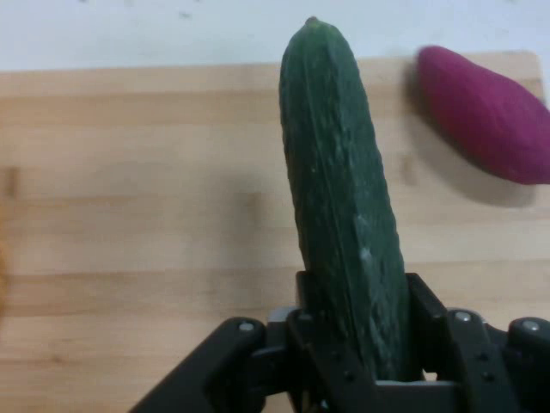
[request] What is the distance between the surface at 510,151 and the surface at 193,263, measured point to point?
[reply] A straight line from the surface at 510,151 to the surface at 193,263 would be 19.1 centimeters long.
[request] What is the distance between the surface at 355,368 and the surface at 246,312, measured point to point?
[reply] A straight line from the surface at 355,368 to the surface at 246,312 would be 19.3 centimeters long.
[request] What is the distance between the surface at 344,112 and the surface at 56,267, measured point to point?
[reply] A straight line from the surface at 344,112 to the surface at 56,267 would be 21.7 centimeters long.
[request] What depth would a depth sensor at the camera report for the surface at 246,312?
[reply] In camera coordinates, the surface at 246,312 has a depth of 29.6 centimeters.
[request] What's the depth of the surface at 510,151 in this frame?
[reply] The estimated depth of the surface at 510,151 from the camera is 29.4 centimeters.
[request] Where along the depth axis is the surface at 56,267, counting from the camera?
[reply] From the viewpoint of this photo, the surface at 56,267 is 30.6 centimeters away.
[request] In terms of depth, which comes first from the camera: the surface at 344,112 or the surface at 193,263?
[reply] Checking the surface at 344,112 against the surface at 193,263, the one with less depth is the surface at 344,112.
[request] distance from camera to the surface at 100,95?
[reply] In this image, the depth of the surface at 100,95 is roughly 34.3 centimeters.
